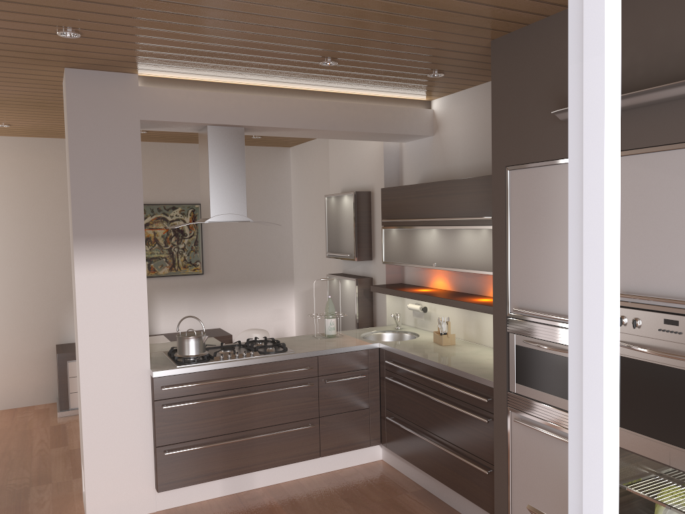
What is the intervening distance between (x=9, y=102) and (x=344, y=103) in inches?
94.6

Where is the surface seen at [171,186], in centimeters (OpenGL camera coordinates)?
(-188, 78, -654)

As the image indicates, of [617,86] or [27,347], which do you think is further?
[27,347]

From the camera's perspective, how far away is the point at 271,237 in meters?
7.09

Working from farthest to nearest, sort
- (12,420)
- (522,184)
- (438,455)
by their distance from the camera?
(12,420)
(438,455)
(522,184)

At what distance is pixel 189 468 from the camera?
3.72 meters

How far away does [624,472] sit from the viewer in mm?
2590

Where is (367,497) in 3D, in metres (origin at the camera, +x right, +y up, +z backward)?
(0.16, -1.56, -3.85)

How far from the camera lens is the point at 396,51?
126 inches

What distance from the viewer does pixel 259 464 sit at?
3930mm

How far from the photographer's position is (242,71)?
3.55 m

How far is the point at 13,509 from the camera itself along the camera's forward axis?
12.4 feet

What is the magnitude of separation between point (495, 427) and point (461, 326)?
1.25 metres

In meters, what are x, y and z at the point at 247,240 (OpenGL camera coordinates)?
(-1.12, 0.19, -6.96)

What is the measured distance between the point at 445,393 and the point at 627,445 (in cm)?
131

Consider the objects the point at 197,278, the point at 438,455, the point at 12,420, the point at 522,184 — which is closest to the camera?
the point at 522,184

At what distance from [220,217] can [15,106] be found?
1.91 metres

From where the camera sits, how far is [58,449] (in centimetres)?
481

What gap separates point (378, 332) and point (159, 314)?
2895 millimetres

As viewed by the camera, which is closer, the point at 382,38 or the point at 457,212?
the point at 382,38

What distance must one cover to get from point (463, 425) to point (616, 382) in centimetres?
311

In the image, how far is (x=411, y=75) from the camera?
12.3 feet

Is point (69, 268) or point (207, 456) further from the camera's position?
point (69, 268)
